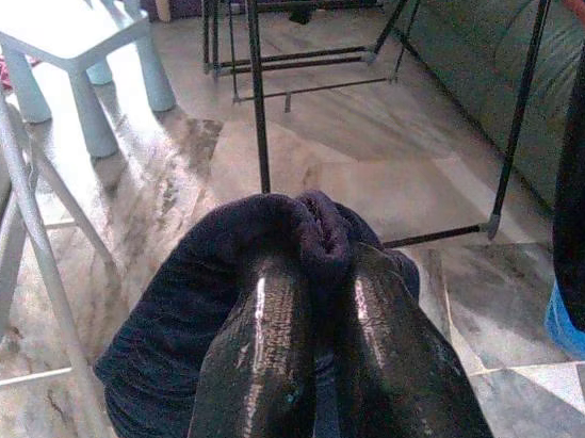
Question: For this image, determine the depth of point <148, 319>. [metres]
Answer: 0.109

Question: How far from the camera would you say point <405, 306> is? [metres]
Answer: 0.068

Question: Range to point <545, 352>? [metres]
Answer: 0.848

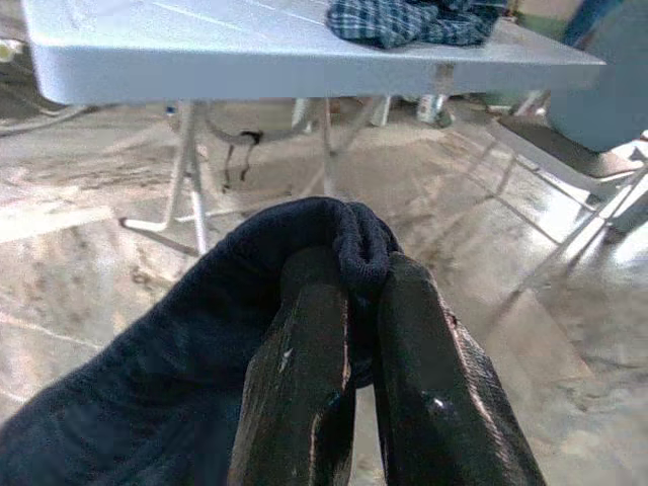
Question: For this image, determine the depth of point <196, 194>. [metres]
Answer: 0.843

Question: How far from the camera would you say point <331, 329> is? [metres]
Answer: 0.065

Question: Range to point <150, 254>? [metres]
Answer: 1.103

